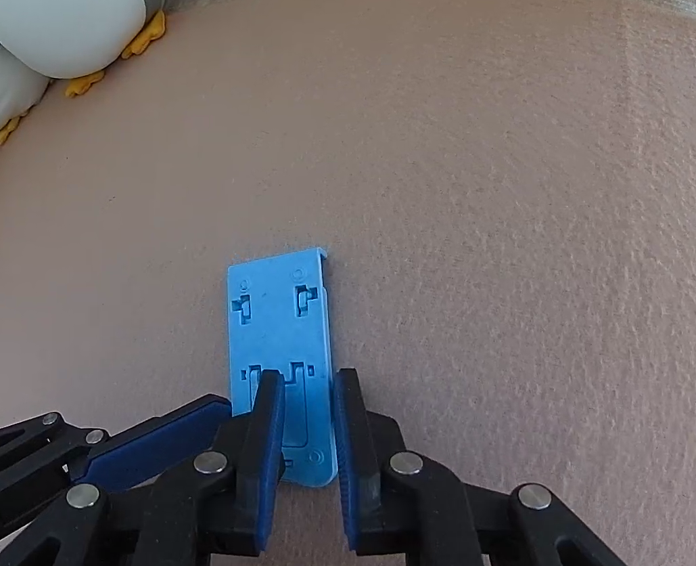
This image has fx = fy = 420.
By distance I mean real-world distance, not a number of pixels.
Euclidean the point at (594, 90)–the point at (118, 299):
224 mm
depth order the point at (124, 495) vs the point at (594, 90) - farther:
the point at (594, 90)
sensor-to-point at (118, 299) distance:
179 mm
